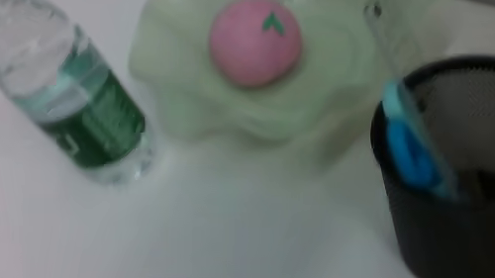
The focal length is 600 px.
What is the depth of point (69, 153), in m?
0.395
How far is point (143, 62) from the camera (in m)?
0.423
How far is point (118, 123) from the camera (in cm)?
38.7
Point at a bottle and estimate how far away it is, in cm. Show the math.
Location: (44, 62)
Edges: (16, 103), (85, 34)
Apparent size = sqrt((85 - 16)^2 + (103 - 34)^2) = 98 px
True size: about 5.7 cm
Depth = focal length * true size / apparent size = 600 * 5.7 / 98 = 34.9 cm
